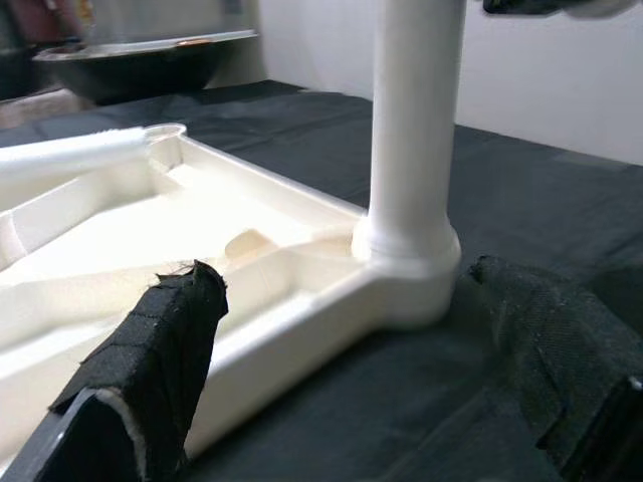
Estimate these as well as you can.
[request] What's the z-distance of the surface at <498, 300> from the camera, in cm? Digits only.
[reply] 9.2
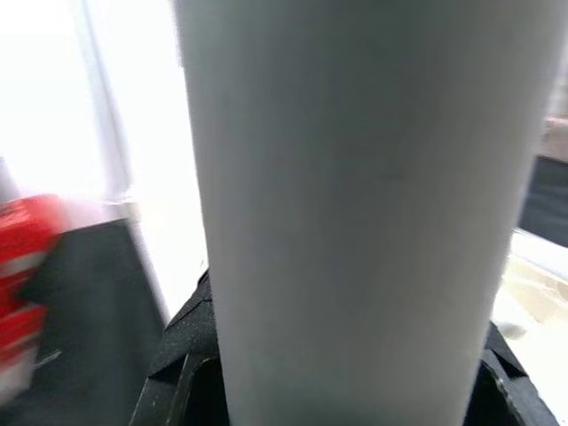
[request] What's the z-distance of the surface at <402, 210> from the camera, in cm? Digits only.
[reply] 4.1
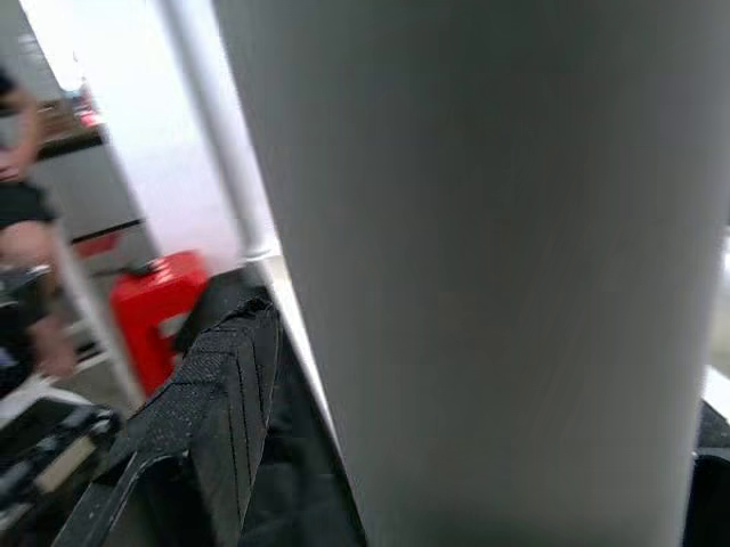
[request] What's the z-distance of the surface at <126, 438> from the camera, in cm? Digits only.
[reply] 6.3
